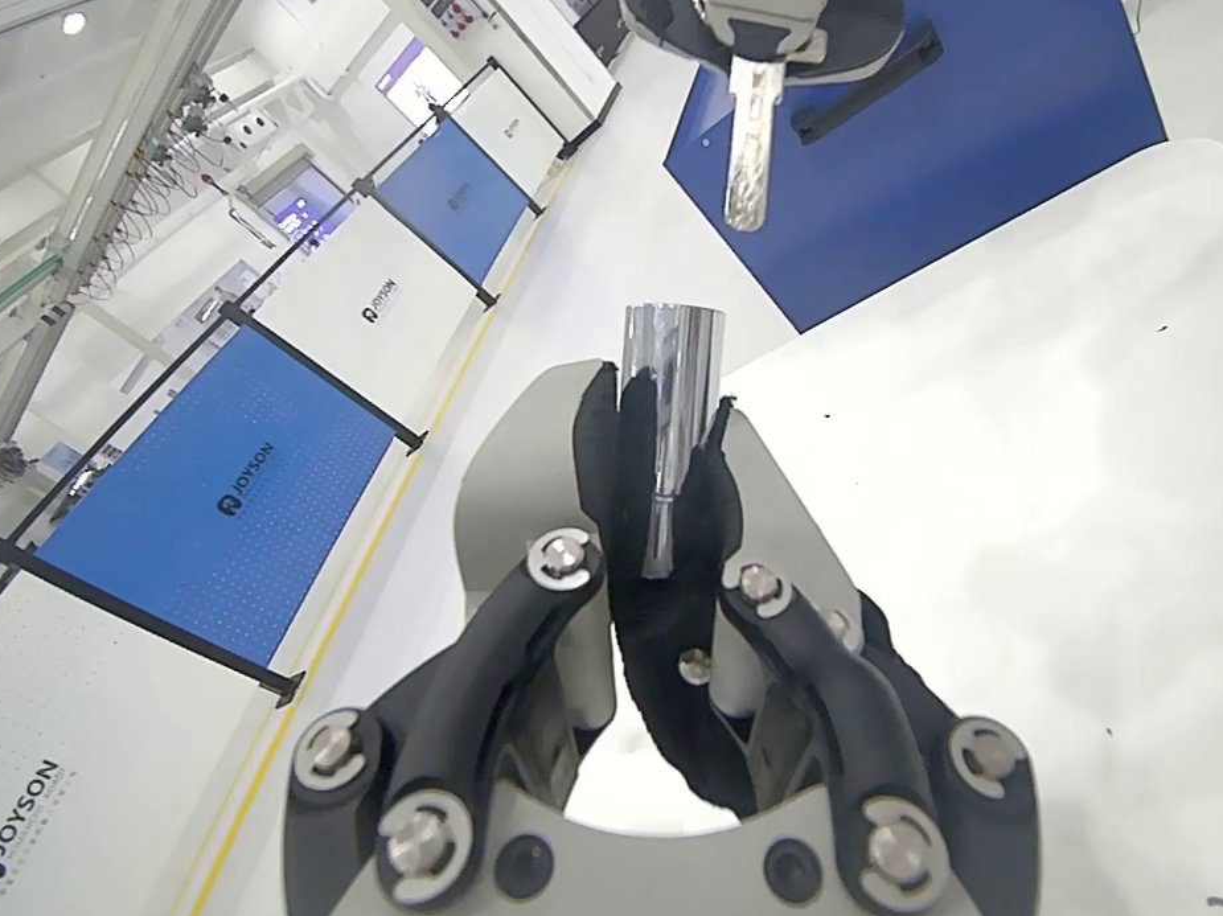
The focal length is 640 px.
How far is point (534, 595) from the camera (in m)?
0.084
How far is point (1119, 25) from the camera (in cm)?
50.3
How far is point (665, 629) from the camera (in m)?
0.109
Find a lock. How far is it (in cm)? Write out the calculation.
Pixel: (672, 382)
Endpoints: (653, 578), (675, 303)
Span in pixels = √((675 − 653)² + (578 − 303)²) = 276 px
Physical span ≈ 5.0 cm
Distance = focal length × physical span / span in pixels = 640 × 5.0 / 276 = 11.6 cm
